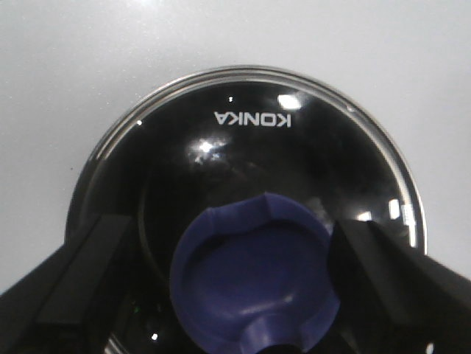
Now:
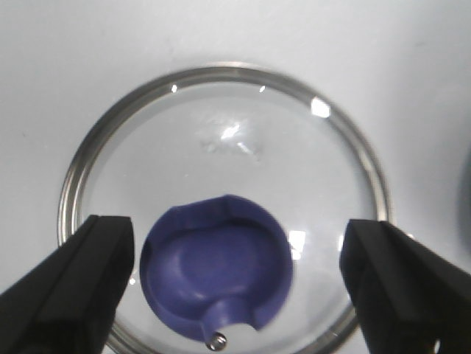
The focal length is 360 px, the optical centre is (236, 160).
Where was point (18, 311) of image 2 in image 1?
on the gripper
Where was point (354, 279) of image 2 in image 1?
on the gripper
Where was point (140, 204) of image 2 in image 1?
out of view
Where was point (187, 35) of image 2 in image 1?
out of view
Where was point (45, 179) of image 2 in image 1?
out of view
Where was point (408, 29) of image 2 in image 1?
[66, 157]
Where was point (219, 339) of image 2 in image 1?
out of view
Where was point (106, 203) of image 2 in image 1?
out of view
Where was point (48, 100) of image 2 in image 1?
out of view
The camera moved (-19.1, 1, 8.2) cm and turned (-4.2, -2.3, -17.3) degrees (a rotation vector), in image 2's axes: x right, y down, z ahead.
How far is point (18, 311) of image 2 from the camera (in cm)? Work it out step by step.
Same point in image 1: it moves with the camera, so can't triangulate
Estimated depth ≈ 6.8 cm
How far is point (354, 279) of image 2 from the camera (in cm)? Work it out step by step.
Same point in image 1: it moves with the camera, so can't triangulate
Estimated depth ≈ 9.6 cm
